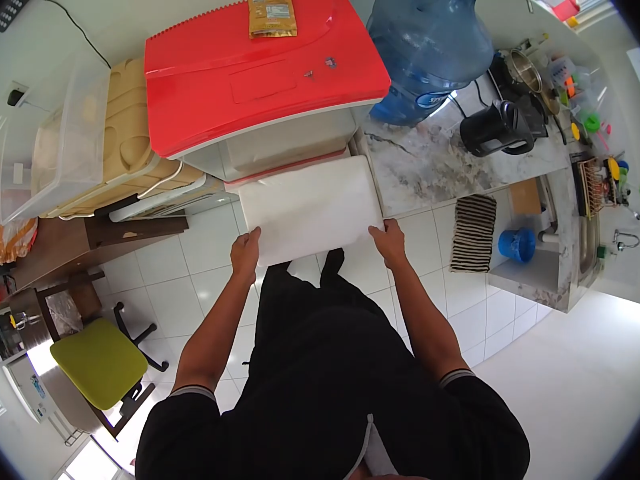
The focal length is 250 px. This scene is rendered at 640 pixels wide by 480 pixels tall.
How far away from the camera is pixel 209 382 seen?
0.33m

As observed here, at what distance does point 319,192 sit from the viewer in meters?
0.65

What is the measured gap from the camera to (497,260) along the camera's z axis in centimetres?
144.6

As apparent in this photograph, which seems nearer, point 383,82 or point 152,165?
point 383,82

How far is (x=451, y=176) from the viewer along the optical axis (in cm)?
64.7

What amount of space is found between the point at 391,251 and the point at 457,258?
118.3 centimetres

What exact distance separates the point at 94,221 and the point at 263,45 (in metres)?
0.71

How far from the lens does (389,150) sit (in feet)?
2.07

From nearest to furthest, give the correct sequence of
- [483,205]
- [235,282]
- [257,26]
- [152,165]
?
[257,26] → [152,165] → [235,282] → [483,205]

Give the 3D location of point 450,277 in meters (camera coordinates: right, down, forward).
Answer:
(0.865, 0.250, 1.457)

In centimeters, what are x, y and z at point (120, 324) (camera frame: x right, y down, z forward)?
(-144.6, 63.7, 128.7)

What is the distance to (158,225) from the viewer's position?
978 millimetres

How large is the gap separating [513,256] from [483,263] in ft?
0.79

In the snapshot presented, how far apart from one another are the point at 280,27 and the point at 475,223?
1.66 m

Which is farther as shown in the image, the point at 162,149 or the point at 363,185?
the point at 363,185

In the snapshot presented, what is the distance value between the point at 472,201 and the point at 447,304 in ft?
2.38

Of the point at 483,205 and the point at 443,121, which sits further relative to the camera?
the point at 483,205

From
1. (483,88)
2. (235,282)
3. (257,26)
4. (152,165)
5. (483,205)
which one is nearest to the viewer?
(257,26)

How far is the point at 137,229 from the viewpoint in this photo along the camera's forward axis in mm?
797

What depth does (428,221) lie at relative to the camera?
1439mm

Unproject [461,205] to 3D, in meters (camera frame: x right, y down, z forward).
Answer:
(0.952, -0.222, 1.448)

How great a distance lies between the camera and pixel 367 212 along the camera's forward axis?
0.66 metres

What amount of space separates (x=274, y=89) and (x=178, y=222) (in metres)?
1.20
